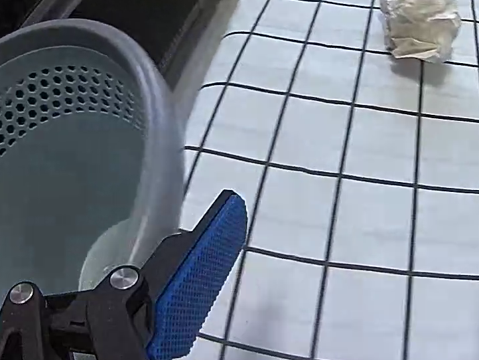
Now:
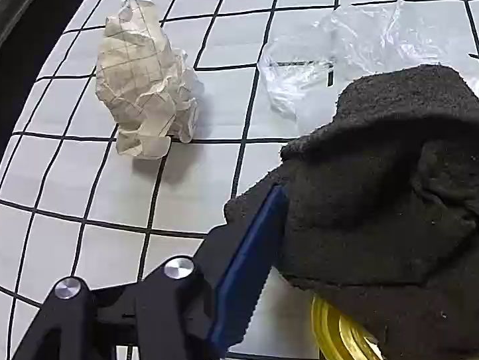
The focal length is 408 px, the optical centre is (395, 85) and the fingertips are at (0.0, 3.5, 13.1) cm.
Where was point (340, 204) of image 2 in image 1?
out of view
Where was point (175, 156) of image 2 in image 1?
[431, 68]
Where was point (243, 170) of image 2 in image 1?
out of view
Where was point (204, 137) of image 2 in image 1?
[449, 60]
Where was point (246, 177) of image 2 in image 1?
out of view
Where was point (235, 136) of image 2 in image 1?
[472, 63]
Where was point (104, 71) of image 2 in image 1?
out of view
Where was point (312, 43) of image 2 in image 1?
out of view
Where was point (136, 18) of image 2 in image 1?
out of view
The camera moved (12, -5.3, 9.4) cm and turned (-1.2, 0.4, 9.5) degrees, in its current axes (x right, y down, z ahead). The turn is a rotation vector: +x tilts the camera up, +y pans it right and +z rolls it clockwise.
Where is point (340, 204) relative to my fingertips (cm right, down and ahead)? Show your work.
Same point in image 1: out of view, so can't triangulate
Depth by eye ≈ 10.8 cm
Right of the camera ≈ -1.5 cm
Down from the camera ≈ 3.3 cm
Offset = (right, down, depth) − fingertips = (-1.5, 3.3, 10.8) − (0.0, 3.5, 13.1) = (-1.5, -0.2, -2.3) cm
Would closing now pinch that exact spot? yes
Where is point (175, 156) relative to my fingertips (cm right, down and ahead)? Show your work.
Same point in image 1: (431, 68)
Lens distortion: too large to triangulate
Depth by eye ≈ 16.7 cm
Right of the camera ≈ -10.2 cm
Down from the camera ≈ 3.3 cm
Offset = (right, down, depth) − fingertips = (-10.2, 3.3, 16.7) − (0.0, 3.5, 13.1) = (-10.2, -0.2, 3.6) cm
Would closing now pinch that exact spot? no
